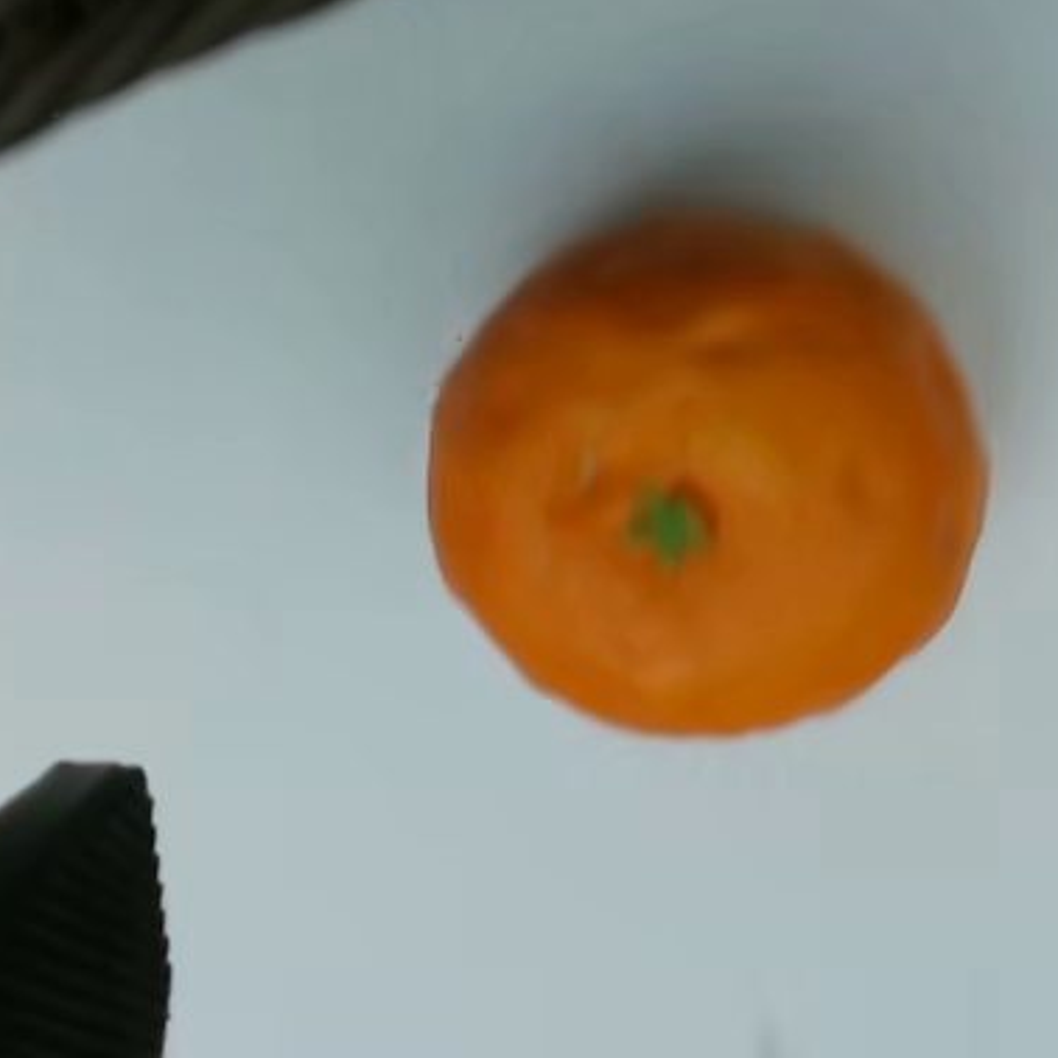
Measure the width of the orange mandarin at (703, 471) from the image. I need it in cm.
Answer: 7.1
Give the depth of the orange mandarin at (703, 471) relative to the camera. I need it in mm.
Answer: 203
